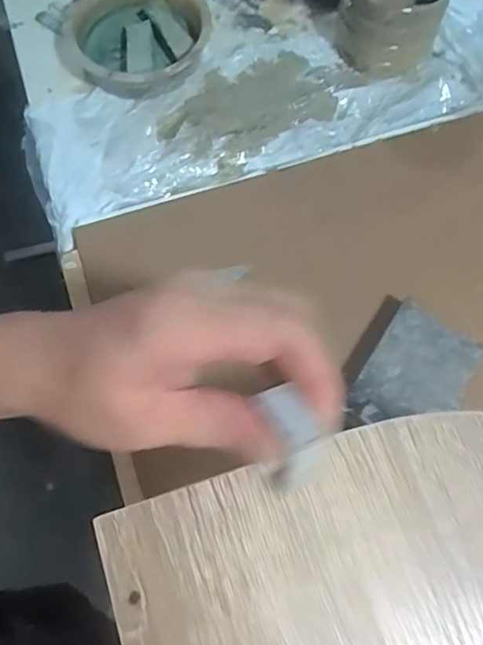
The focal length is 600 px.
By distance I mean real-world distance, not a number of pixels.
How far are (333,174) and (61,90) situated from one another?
10.41 inches

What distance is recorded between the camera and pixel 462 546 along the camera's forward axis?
0.24 m

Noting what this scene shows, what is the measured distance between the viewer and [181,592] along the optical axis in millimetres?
236

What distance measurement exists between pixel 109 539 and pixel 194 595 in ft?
0.13

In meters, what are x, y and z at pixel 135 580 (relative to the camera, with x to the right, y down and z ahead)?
(-0.041, 0.099, 0.237)

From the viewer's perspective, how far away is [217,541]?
9.54 inches

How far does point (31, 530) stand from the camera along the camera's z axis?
1.27 metres

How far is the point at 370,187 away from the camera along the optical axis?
488 millimetres

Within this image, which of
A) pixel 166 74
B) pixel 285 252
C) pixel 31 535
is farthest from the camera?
pixel 31 535

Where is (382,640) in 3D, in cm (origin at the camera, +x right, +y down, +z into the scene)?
(5.3, 11.9, 23.3)

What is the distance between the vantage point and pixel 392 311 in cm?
44.4

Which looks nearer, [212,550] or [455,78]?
[212,550]

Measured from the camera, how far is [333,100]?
0.54 metres

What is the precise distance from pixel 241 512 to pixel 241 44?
46.4 centimetres

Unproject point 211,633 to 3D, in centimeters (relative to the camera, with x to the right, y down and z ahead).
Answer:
(-1.1, 11.6, 23.2)

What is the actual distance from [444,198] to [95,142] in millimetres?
303

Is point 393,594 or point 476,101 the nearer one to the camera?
point 393,594

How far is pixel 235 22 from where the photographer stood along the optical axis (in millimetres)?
578

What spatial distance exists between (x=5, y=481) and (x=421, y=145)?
1.11 metres

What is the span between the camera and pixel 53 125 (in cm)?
52.4

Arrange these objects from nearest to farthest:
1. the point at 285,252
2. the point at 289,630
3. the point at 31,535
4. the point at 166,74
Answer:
the point at 289,630, the point at 285,252, the point at 166,74, the point at 31,535

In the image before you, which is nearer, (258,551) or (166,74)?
(258,551)

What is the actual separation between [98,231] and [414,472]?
32.2 centimetres
